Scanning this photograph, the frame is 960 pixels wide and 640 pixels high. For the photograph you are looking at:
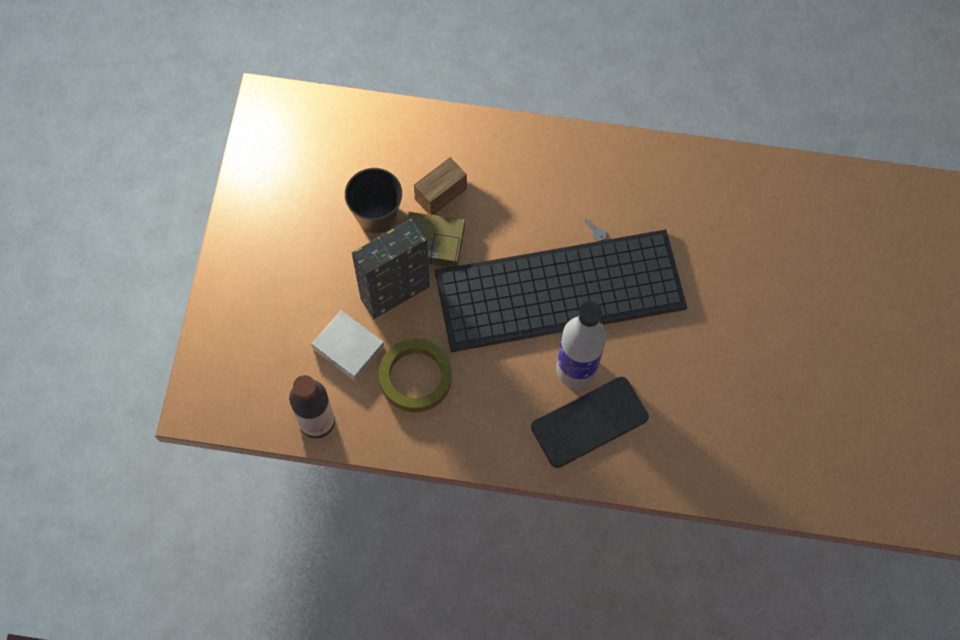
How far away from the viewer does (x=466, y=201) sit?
2.059 meters

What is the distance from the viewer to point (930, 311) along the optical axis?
6.575 feet

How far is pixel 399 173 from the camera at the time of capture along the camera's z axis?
2.075 meters

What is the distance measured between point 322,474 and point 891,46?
1613 mm

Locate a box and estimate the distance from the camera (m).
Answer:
(348, 345), 1.947 m

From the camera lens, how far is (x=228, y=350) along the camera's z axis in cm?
196.8

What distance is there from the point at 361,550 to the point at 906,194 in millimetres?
1242

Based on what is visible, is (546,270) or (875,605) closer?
(546,270)

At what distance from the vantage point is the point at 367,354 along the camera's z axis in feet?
6.374

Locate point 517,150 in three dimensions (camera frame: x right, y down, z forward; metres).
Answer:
(0.059, -0.265, 2.092)

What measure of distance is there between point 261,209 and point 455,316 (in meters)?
0.349

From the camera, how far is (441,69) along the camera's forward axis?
9.945ft

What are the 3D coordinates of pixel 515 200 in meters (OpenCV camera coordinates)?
(0.055, -0.184, 2.061)

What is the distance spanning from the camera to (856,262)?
6.663 ft

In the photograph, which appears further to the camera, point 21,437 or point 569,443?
point 21,437

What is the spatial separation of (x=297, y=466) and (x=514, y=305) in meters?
0.891

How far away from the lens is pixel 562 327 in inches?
77.67

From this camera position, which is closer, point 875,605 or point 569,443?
point 569,443

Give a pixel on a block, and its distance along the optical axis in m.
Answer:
[440, 186], 2.010 m
